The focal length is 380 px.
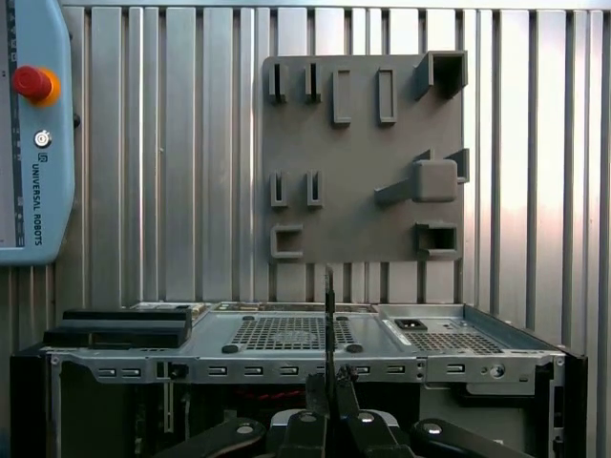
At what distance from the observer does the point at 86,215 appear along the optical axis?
0.40 m

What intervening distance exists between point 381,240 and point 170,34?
0.31 metres

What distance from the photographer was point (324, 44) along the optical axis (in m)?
0.40

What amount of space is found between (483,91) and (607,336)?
0.962ft

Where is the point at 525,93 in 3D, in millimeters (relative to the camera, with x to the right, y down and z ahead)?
(236, -151, 400)

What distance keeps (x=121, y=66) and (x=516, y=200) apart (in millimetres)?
443

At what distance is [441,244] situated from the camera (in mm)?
371

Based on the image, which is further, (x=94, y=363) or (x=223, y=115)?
(x=223, y=115)

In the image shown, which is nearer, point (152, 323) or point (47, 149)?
point (152, 323)

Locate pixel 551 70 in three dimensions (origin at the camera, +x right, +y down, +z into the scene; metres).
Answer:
(0.264, -0.175, 0.400)

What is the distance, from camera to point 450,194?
10.13 inches

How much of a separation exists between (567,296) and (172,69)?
1.590 feet

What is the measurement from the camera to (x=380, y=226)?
0.40 m

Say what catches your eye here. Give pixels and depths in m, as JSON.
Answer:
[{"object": "teach pendant", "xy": [33, 144], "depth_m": 0.359}]

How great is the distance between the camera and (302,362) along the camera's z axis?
0.764 ft

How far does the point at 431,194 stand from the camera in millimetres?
257

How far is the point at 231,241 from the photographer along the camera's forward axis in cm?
39.9

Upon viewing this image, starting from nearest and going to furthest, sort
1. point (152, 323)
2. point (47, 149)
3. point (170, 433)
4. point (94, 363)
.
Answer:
point (94, 363)
point (152, 323)
point (47, 149)
point (170, 433)
